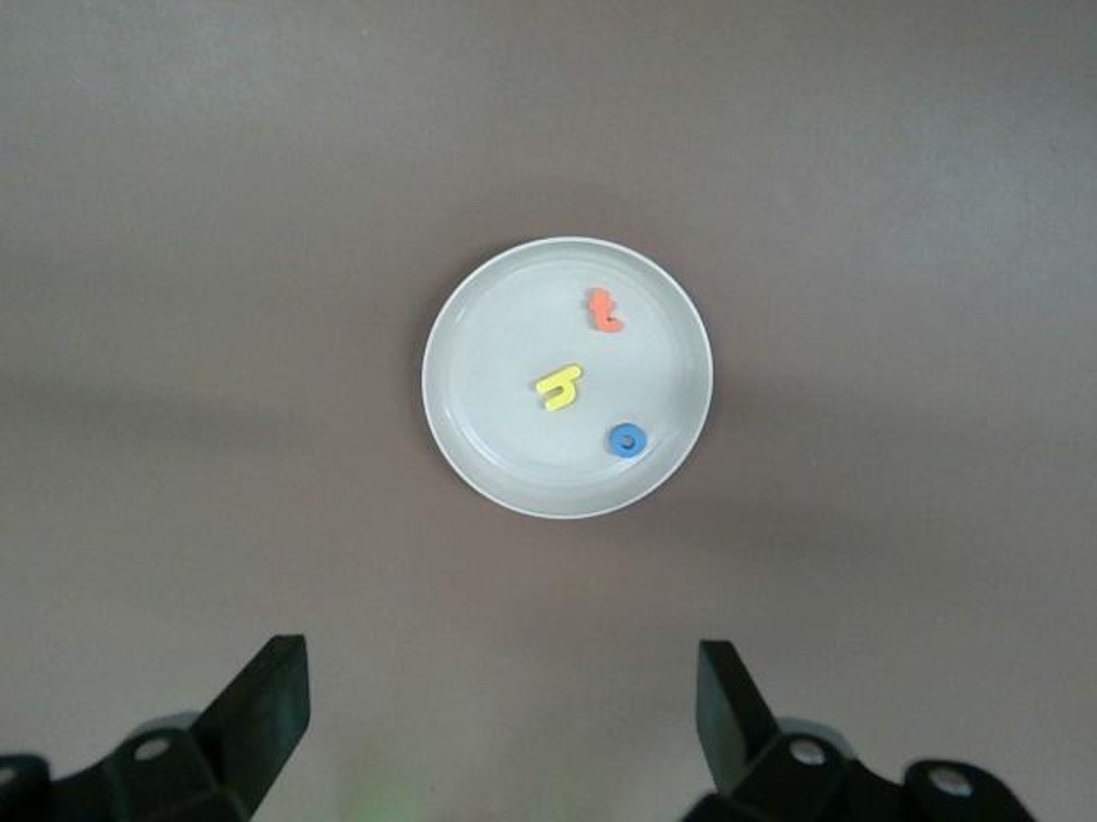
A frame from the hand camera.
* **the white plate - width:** 198 millimeters
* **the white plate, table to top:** 19 millimeters
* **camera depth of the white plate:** 455 millimeters
